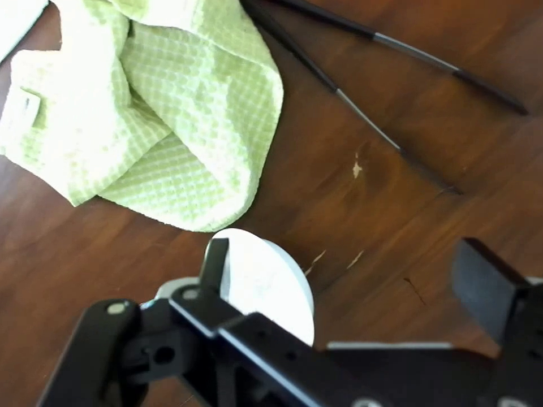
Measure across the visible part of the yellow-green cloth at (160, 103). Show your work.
True size ~ 28.5 cm
Edge pixels: (11, 71), (276, 129)
Size in pixels = sqrt((276 - 11)**2 + (129 - 71)**2) = 271 px
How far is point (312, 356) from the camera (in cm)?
8.4
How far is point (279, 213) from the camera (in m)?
0.418
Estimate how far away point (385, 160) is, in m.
0.391
